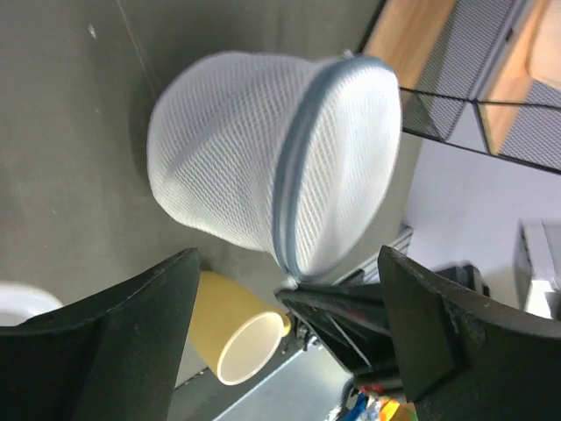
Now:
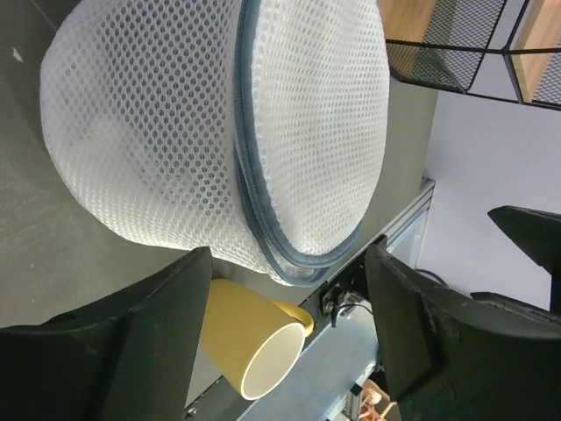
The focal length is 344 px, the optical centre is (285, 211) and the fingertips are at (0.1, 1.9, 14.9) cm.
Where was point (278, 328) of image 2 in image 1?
[258, 315]
